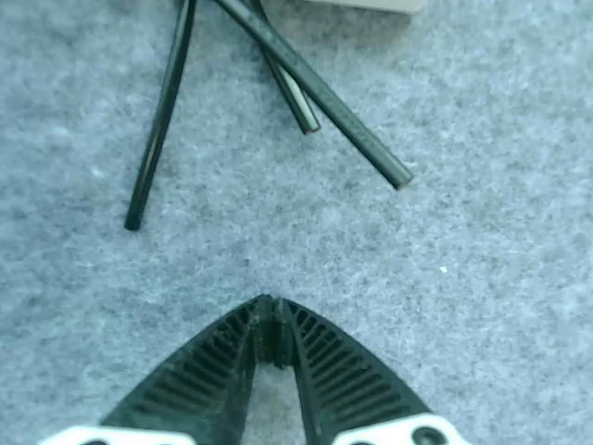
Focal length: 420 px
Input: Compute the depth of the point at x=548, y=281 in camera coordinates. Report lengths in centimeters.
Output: The point at x=548, y=281 sits about 13.2 centimeters away.
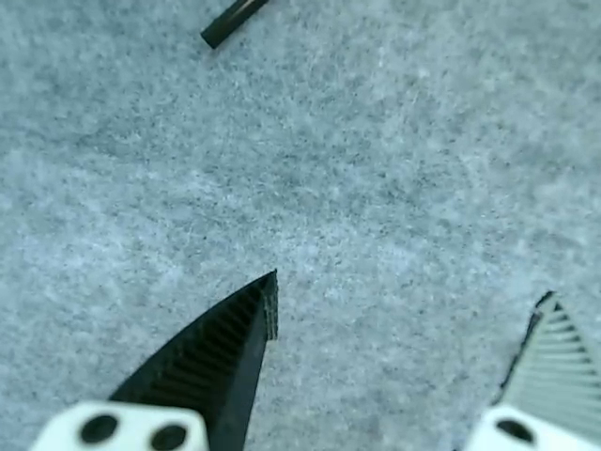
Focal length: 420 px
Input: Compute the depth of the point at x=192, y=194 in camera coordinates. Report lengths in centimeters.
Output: The point at x=192, y=194 sits about 12.6 centimeters away.
